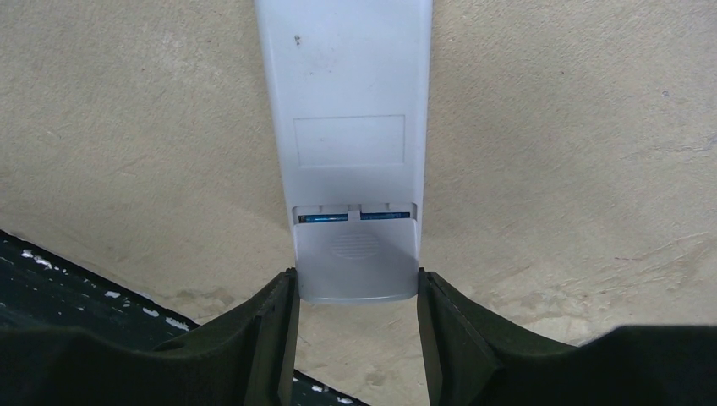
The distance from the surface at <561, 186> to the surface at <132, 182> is eighteen centimetres.
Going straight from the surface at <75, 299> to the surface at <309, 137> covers sixteen centimetres.
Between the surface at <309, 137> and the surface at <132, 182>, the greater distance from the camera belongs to the surface at <132, 182>.
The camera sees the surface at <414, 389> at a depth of twenty-three centimetres.
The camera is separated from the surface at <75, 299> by nineteen centimetres.
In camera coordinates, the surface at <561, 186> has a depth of sixteen centimetres.
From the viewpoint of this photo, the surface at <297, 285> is thirteen centimetres away.
